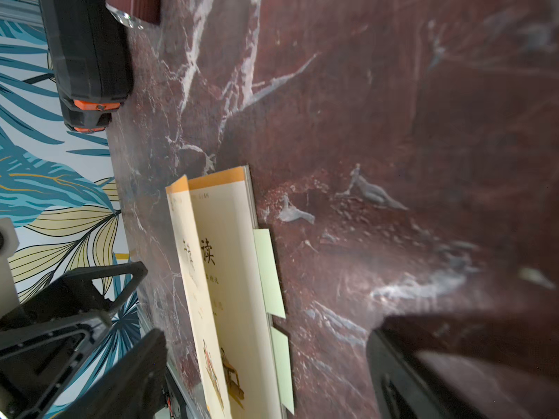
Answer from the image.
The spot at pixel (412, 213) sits 0.082 meters from the camera.
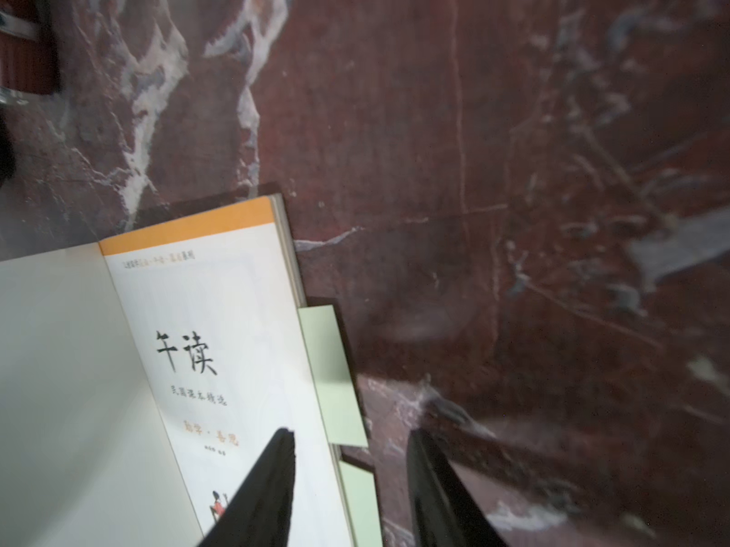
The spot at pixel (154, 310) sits 0.161 meters from the camera.
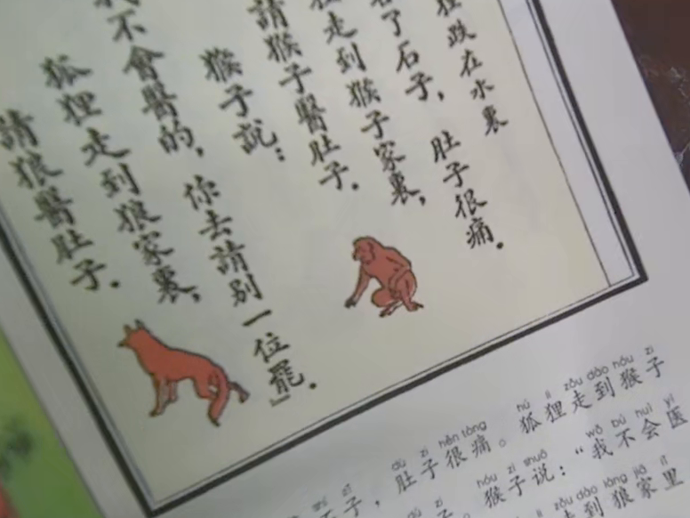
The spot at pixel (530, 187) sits 0.144 meters from the camera.
